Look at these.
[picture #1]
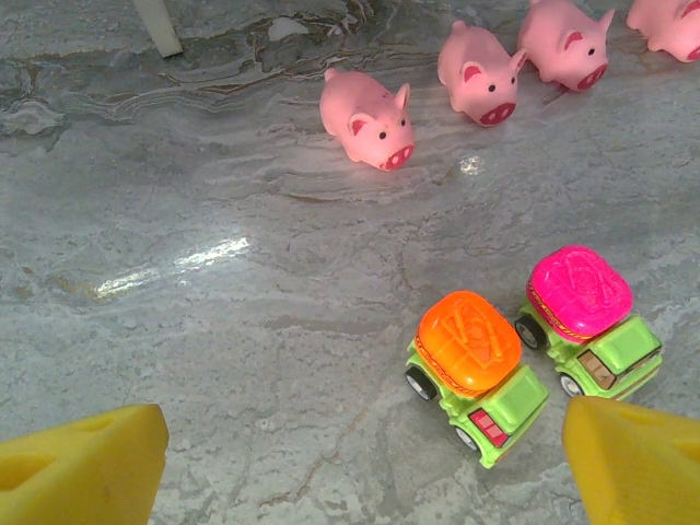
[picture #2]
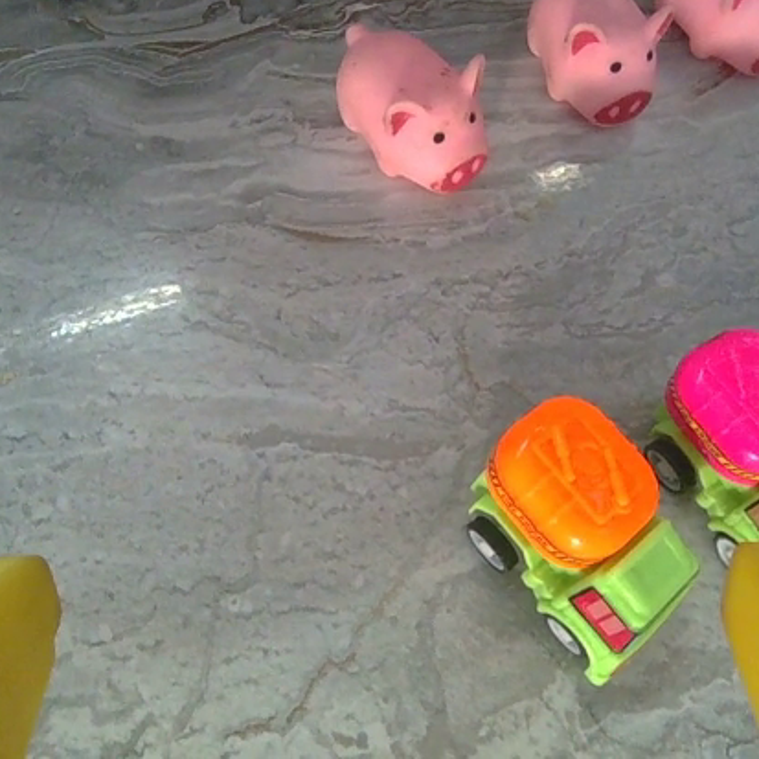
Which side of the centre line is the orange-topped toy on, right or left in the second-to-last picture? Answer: right
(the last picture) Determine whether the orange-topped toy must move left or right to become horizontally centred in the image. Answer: left
